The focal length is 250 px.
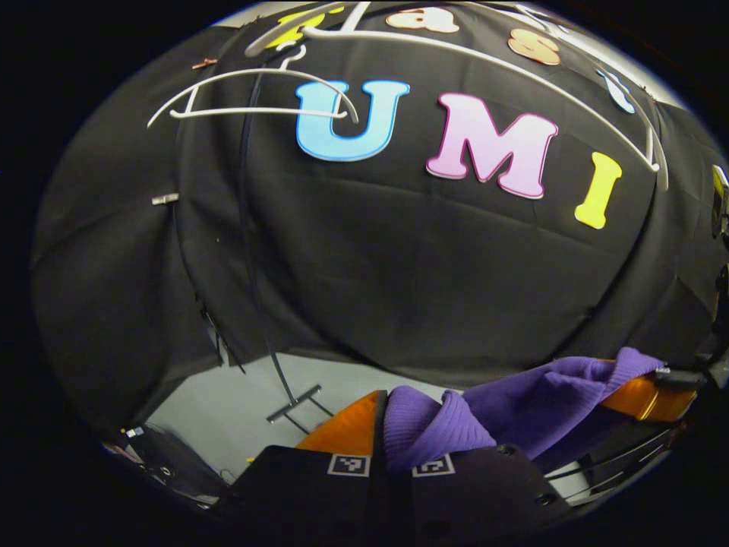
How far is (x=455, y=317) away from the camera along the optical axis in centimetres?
78.2

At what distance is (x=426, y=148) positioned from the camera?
55.0 cm

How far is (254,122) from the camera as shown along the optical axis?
57.9 cm

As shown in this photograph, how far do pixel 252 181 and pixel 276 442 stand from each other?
3.393 feet

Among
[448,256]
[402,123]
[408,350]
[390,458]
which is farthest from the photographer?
[408,350]

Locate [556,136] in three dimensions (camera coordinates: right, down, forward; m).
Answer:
(0.511, -0.443, 0.407)

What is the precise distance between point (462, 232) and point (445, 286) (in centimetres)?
20.2

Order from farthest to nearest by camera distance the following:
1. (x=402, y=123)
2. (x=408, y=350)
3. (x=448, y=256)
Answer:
(x=408, y=350) → (x=448, y=256) → (x=402, y=123)

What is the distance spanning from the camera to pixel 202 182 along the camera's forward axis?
68.3cm

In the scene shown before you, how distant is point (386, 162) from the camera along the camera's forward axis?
1.938 feet

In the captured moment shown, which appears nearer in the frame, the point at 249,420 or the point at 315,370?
the point at 249,420

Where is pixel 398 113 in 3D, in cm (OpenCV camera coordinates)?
(7.4, -47.6, 50.3)

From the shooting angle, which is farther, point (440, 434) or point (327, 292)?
point (327, 292)

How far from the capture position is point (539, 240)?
58.7cm

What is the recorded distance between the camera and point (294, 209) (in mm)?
695

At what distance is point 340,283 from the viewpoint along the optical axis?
0.796 meters

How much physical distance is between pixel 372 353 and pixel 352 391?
19.9cm

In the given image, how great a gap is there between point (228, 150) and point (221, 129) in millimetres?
105

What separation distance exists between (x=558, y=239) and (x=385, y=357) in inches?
31.99

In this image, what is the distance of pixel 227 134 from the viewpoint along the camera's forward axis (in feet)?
1.963

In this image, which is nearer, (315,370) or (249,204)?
(249,204)

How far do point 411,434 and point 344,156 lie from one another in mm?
671

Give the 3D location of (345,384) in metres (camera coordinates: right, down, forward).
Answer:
(-0.087, 0.516, 0.902)
